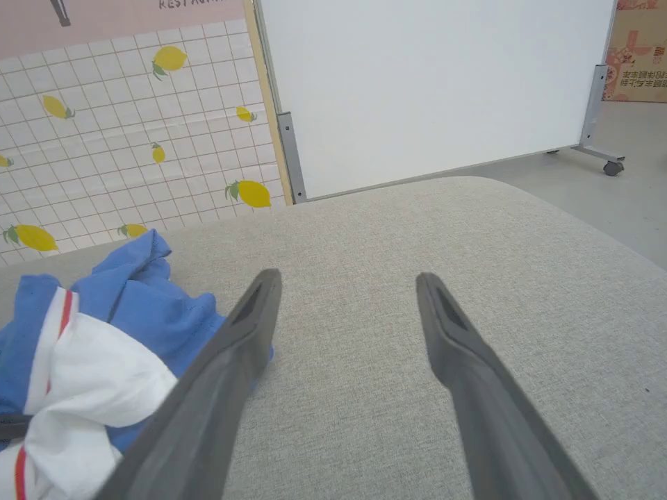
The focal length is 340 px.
I'd like the distance from the camera to the spot at pixel <606, 165>. 1098 mm
what is distance of the spot at pixel <616, 398> to the camera 190 mm
Find out if the spot at pixel <323, 121> is farther than 500 mm from the camera
Answer yes or no. Yes
Would you say the spot at pixel <633, 22> or the spot at pixel <624, 405> is farther from the camera? The spot at pixel <633, 22>
From the camera's point of view, is the spot at pixel <130, 135> or the spot at pixel <655, 167> farther away? The spot at pixel <655, 167>
